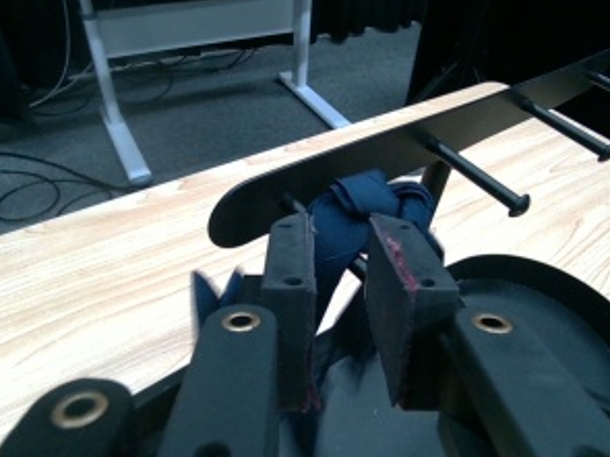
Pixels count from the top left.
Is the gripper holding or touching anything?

The gripper's jaws are around a dark blue strip of fabric, though it's hard to tell whether they have closed on it.

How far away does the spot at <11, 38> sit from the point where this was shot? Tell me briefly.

Close to 155 cm.

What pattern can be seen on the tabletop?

The tabletop has a pale wood-grain pattern.

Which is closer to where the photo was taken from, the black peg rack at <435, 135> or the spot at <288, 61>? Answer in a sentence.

That's the black peg rack at <435, 135>.

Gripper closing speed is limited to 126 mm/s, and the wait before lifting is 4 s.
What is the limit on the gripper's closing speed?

The gripper's closing speed is limited to 126 mm/s.

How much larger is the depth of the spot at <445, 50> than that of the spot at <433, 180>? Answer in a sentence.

It's 131 cm deeper.

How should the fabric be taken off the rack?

Grip it gently and ease it off the peg.

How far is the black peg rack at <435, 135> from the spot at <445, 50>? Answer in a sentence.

It comes to 152 cm.

